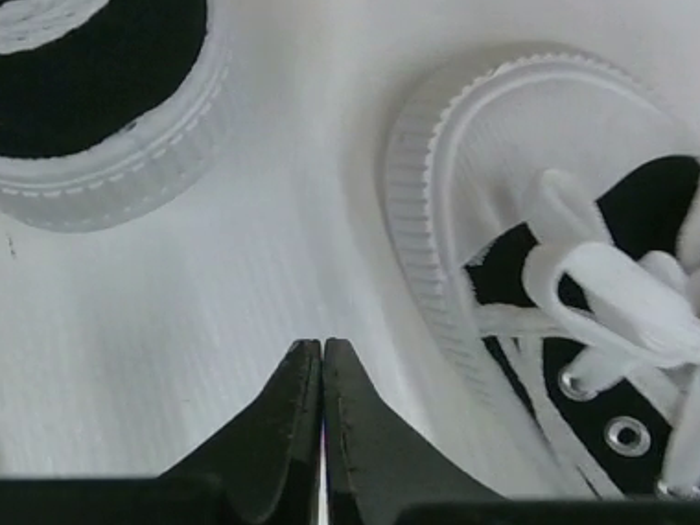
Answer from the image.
The distance from the camera to the spot at (179, 494) is 1.3 inches.
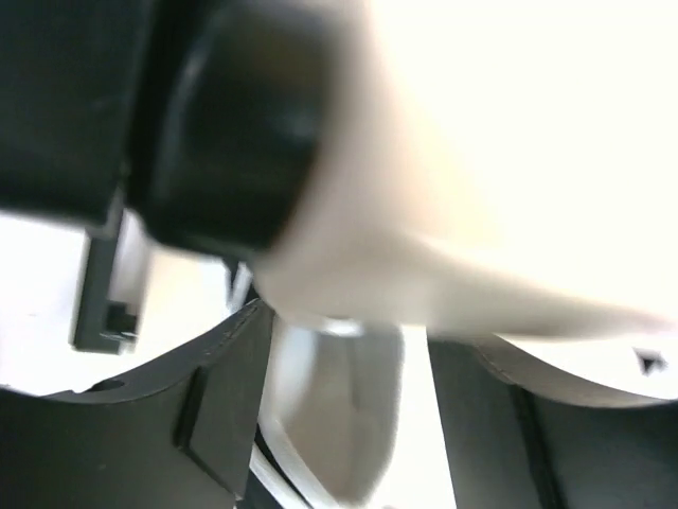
The distance from the camera to the spot at (198, 294) is 8.6 inches.
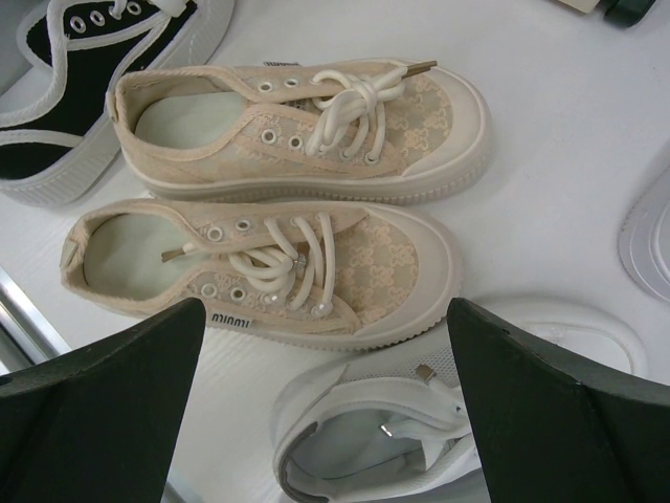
The distance from the camera to the spot at (507, 413) is 4.0 inches.
